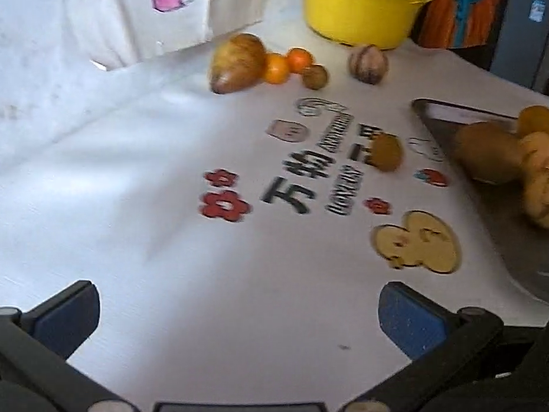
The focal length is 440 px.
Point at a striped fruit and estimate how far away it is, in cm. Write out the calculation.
Pixel: (367, 64)
Endpoints: (368, 45), (368, 84)
Size in pixels = 84 - 45 = 39 px
Real size ~ 4.6 cm
Depth = focal length * real size / size in pixels = 440 * 4.6 / 39 = 51.9 cm
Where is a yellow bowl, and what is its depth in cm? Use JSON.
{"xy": [359, 11], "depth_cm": 55.1}
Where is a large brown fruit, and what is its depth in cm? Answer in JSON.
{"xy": [238, 54], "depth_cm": 39.5}
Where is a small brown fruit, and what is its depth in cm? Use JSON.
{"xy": [386, 152], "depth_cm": 31.8}
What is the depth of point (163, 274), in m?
0.211
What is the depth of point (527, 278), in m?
0.221
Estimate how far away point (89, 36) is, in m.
0.279
